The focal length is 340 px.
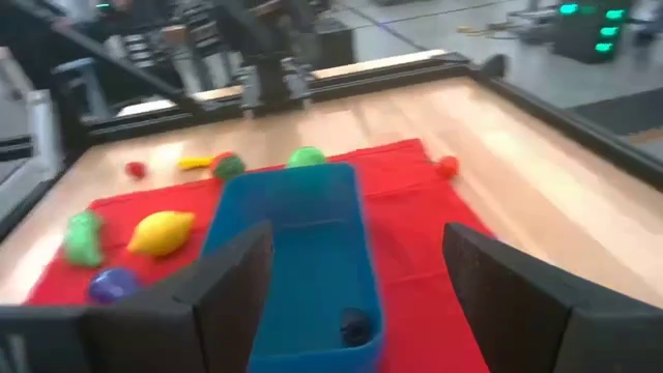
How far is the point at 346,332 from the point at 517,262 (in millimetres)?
196

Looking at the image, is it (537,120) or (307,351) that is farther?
(537,120)

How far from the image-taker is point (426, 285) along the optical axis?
27.7cm

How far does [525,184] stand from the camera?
1.201 ft

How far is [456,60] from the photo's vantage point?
0.667 meters

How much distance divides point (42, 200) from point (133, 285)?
307mm

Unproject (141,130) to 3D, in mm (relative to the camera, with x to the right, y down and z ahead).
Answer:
(-342, -102, 607)

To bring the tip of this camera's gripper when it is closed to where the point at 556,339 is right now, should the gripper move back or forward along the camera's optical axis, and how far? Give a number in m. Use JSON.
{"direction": "back", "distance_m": 0.049}

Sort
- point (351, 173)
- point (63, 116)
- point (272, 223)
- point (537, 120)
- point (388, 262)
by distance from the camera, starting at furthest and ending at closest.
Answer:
1. point (63, 116)
2. point (537, 120)
3. point (272, 223)
4. point (351, 173)
5. point (388, 262)

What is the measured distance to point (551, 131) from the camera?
45.0 cm

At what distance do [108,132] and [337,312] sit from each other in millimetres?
559

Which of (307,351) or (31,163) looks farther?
(31,163)

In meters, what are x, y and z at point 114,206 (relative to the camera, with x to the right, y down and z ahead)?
(-0.279, 0.027, 0.433)

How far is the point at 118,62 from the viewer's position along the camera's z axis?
54.0cm

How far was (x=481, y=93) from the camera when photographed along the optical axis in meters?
0.575

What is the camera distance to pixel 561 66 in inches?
113.88

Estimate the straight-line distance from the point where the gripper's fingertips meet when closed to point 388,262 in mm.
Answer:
205

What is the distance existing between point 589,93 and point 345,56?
1783 mm

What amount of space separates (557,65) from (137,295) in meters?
3.675

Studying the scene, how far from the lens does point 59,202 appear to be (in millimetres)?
464

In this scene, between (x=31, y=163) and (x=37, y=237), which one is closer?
(x=37, y=237)

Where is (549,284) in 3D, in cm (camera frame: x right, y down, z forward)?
(4.3, 1.9, 6.5)

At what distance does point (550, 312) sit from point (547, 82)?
3.232 meters

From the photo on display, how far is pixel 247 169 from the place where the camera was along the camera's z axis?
1.529 ft

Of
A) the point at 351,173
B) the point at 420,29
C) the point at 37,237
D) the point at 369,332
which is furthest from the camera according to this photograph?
the point at 420,29

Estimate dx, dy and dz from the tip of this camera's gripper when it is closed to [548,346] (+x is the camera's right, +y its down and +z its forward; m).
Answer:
(0.030, 0.012, -0.047)

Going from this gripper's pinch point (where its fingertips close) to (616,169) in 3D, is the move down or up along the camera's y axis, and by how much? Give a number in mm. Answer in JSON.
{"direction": "up", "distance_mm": 37}
